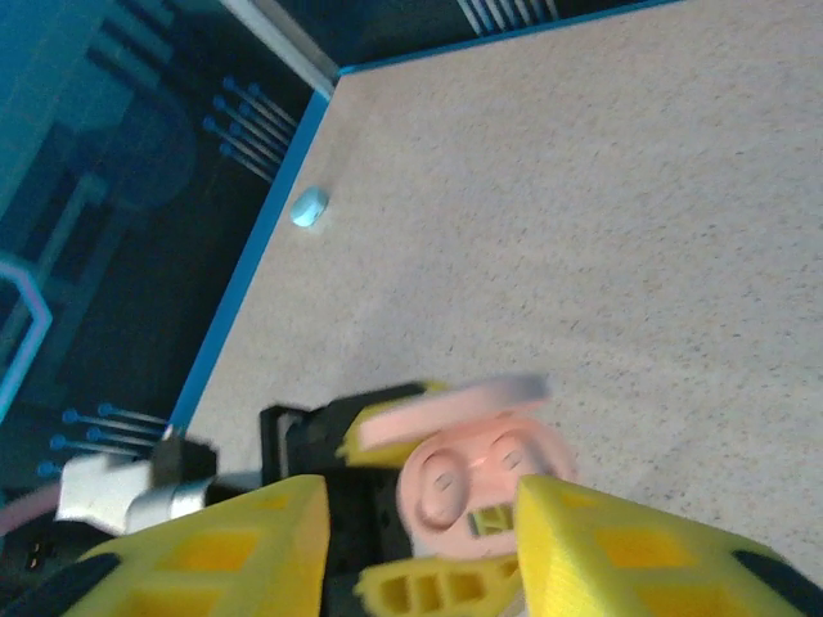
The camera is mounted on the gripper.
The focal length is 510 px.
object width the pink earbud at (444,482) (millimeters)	15
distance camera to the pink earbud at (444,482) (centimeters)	16.2
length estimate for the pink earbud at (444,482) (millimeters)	24
